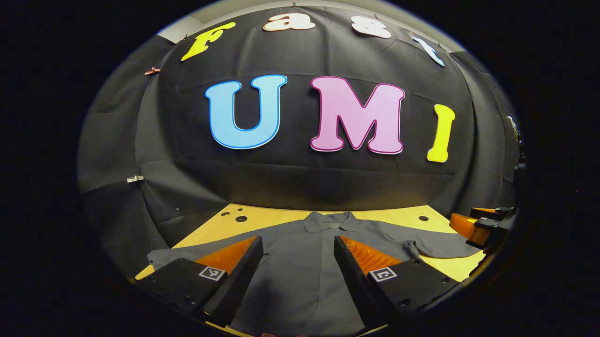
How far away does the spot at (274, 77) sit from the point where this was shot? (in cm)
42.7
depth of the spot at (351, 200)
(in cm)
59.9
I'd like to know which is nearer the camera: the spot at (230, 250) or the spot at (237, 98).
spot at (230, 250)
Between the spot at (216, 163) and the spot at (240, 70), which is at greater depth?
spot at (216, 163)
